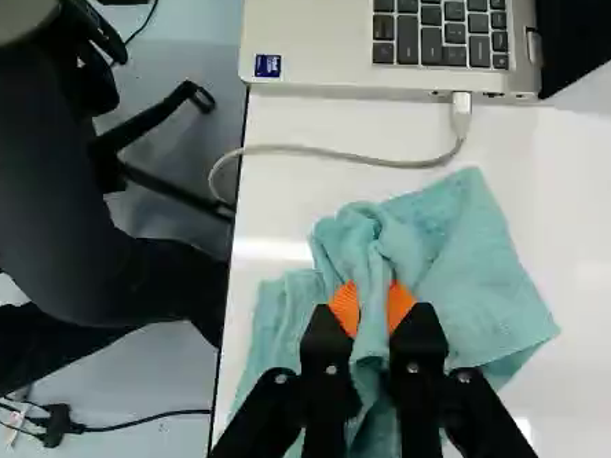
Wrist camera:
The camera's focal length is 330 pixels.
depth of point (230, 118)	113.4 cm.
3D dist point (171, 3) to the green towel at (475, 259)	144.3 cm.
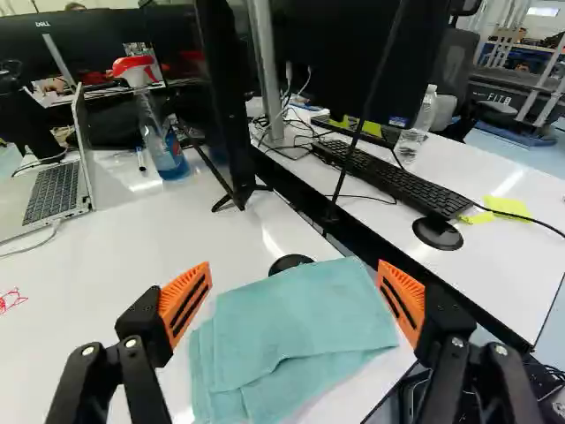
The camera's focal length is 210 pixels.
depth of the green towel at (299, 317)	26.9 cm.
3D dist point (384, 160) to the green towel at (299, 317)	55.3 cm.
